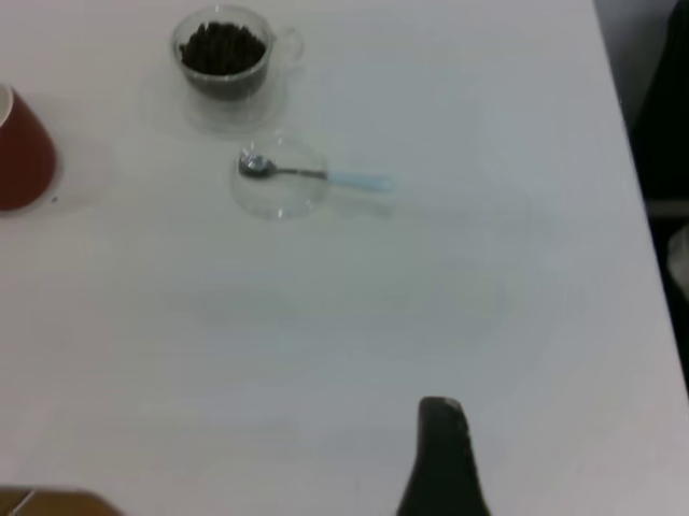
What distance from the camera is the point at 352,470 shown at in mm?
468

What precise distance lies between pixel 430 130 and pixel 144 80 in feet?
0.897

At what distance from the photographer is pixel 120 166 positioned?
578mm

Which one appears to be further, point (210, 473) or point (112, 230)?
point (112, 230)

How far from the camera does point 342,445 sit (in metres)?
0.475

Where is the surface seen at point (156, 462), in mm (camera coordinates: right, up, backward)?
(-129, -141, -468)

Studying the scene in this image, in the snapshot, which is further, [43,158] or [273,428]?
[43,158]

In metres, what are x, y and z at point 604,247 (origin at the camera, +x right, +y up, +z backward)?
(0.222, 0.014, -0.551)

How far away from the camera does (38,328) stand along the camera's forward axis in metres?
0.510

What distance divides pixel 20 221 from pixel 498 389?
410 mm

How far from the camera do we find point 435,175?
582 millimetres

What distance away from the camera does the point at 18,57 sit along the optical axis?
0.633 m

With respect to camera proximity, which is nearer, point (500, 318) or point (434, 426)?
point (434, 426)

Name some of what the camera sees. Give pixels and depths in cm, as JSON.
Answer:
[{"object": "spoon", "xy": [322, 175], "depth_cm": 57.9}]

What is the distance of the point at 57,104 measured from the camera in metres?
0.607

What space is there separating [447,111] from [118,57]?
1.047 ft

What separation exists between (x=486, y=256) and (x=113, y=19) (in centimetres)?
43.6

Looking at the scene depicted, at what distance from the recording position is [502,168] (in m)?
0.587
